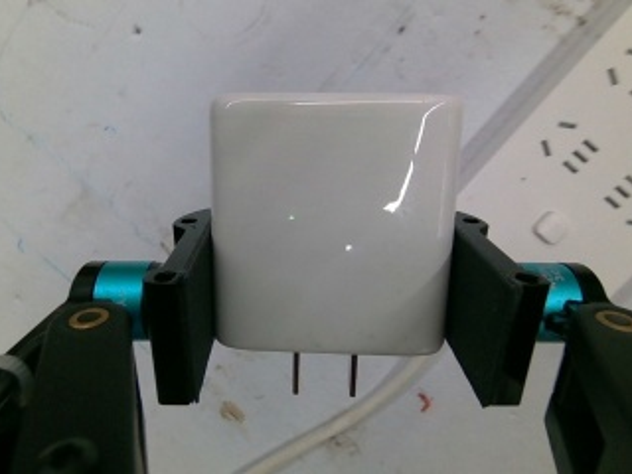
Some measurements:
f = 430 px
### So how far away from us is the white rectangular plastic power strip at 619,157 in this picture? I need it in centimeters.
Roughly 20.6cm from the viewpoint.

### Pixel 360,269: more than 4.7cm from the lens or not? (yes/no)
yes

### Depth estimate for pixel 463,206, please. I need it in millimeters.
The camera is 210mm from pixel 463,206.

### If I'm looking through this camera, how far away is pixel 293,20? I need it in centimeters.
23.6cm, roughly.

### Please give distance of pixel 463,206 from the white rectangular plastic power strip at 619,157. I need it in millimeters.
I'd say 73mm.

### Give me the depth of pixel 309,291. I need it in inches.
Roughly 3.6in from the viewpoint.

